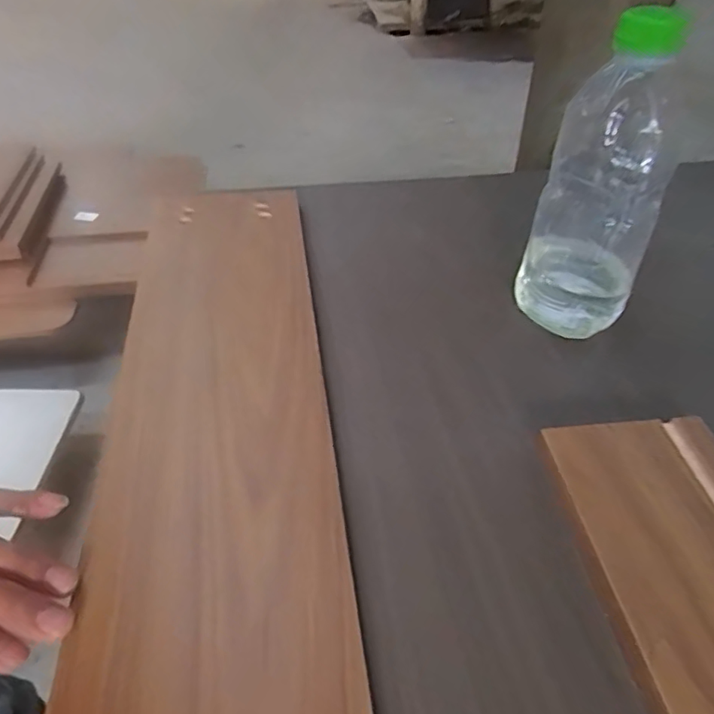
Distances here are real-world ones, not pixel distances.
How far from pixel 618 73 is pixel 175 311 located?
1.181 feet

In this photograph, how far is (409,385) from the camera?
16.89 inches

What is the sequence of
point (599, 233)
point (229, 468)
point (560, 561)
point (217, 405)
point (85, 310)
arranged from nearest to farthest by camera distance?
point (560, 561), point (229, 468), point (217, 405), point (599, 233), point (85, 310)

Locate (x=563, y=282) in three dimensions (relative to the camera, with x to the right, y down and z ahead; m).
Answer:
(0.168, -0.060, 0.460)

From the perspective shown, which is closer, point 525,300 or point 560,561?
point 560,561

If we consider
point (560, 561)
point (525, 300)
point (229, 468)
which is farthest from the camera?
point (525, 300)

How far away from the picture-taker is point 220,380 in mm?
400

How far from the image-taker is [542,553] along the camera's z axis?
12.35 inches

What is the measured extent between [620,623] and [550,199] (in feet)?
0.956

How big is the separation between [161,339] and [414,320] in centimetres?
20.9

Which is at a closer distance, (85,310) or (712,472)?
(712,472)

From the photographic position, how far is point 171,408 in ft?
1.251

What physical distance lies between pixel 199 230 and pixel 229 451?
272mm

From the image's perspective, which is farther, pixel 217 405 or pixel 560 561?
pixel 217 405

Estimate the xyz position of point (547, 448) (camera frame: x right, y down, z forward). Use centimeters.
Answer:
(12.3, 5.9, 36.2)

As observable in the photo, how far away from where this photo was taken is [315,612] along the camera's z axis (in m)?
0.278

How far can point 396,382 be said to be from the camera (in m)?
0.431

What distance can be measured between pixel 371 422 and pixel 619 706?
213mm

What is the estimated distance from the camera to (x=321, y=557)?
29.8 centimetres

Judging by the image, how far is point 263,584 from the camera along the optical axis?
0.947ft

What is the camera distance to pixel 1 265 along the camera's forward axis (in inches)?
52.24

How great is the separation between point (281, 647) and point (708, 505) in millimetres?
255

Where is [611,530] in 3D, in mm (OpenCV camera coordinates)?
(145, 99, 317)
